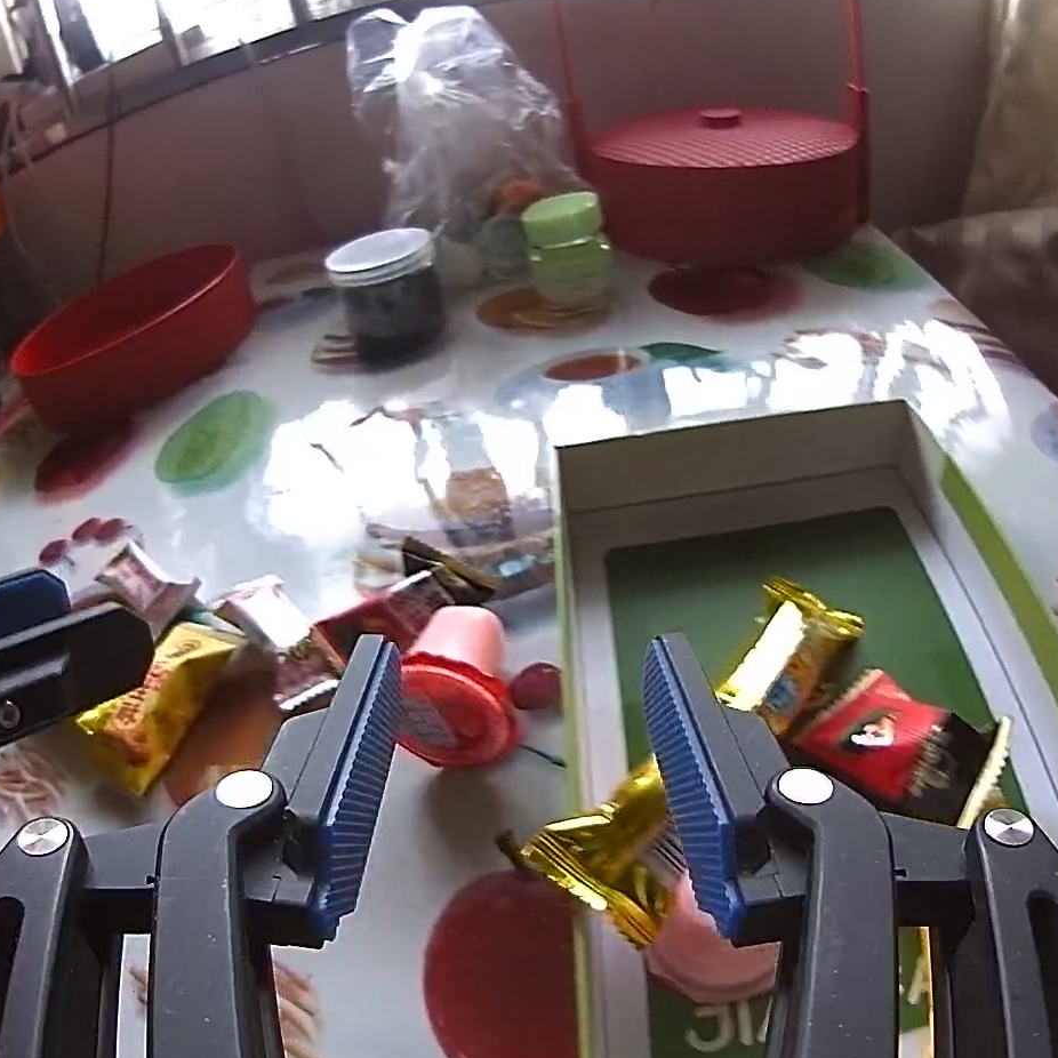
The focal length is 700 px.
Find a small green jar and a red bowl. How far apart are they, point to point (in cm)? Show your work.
Small green jar: pixel (572, 257), depth ≈ 42.1 cm
Red bowl: pixel (173, 319), depth ≈ 43.8 cm
Offset across the image ≈ 27.3 cm
Depth offset = 43.8 - 42.1 = 1.7 cm
Straight-line distance = √(offset across the image² + depth offset²) = √(27.3² + 1.7²) = 27.4 cm
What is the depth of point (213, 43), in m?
0.561
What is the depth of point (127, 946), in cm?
16.7
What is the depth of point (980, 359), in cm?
31.7
